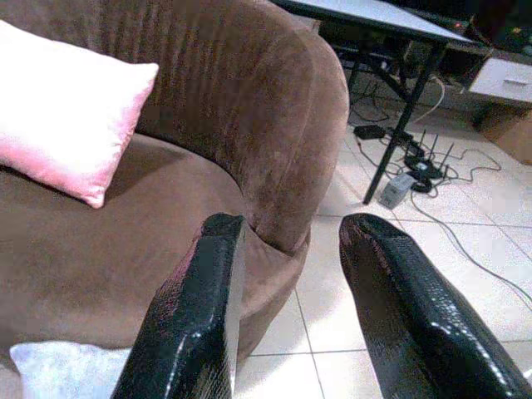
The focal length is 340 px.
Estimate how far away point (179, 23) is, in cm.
76.7
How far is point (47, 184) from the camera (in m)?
0.583
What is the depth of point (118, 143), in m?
0.598
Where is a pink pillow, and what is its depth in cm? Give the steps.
Position in the image: (72, 100)
Opposite edges: (40, 181), (78, 47)
Span in the image = sqrt((78 - 40)**2 + (181 - 47)**2) = 139 px
True span ~ 25.0 cm
Depth = focal length * true span / span in the image = 340 * 25.0 / 139 = 61.2 cm
